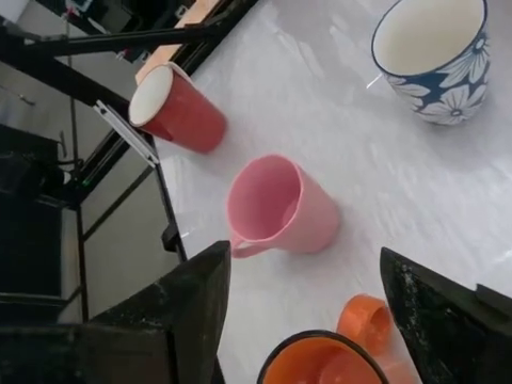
If some code reports x(the pink mug at 300,225) < x(the white floral mug at 430,38) for this photo, which way across the image, right or left, does its x-axis run?
right

If the white floral mug at 430,38 and the pink mug at 300,225 swapped places, would the white floral mug at 430,38 end up farther left in the picture?
yes

Sweeping upward from the bottom border of the picture, would the pink mug at 300,225 be reached after the white floral mug at 430,38?
no

